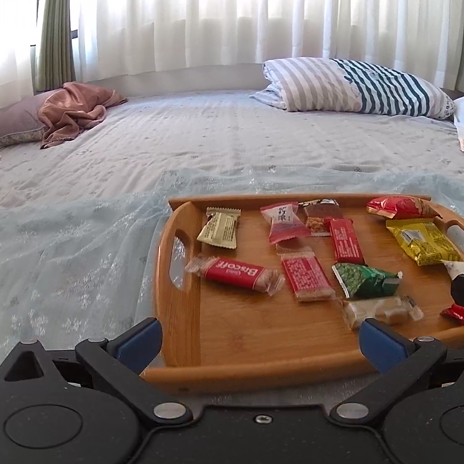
Hooking the green pack located at x=365, y=279 and towing it leftward across the picture would take it which way, toward the centre or away from the centre?
toward the centre

Which would be the incorrect pick if the instruction was 'take the one on the right in this view', the red Biscoff pack located at x=234, y=273 or the yellow pack located at x=424, y=241?
the red Biscoff pack

Suppose the red bag located at x=399, y=206 gets flicked horizontally so it leaves the picture as soon as possible. Does it go left or right?
right

If the red Biscoff pack located at x=234, y=273 were in the middle of the frame, which direction, right or left, would the camera turn to put the green pack located at x=365, y=279 there instead?
right

